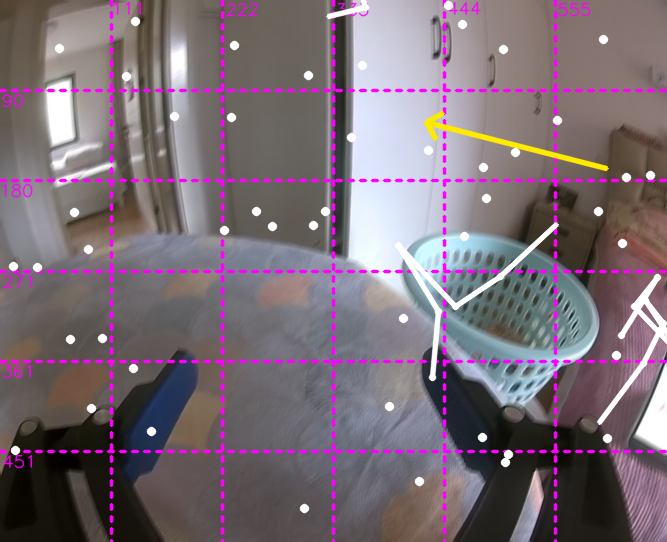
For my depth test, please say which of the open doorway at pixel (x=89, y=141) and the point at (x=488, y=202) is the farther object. open doorway at pixel (x=89, y=141)
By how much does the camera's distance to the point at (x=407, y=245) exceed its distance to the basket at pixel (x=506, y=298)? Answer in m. 0.400
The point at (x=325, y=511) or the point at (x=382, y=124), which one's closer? point at (x=325, y=511)
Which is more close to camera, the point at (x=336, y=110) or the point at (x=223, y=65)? point at (x=336, y=110)
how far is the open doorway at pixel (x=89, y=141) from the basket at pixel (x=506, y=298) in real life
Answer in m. 5.303
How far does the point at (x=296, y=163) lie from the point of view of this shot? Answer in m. 0.677
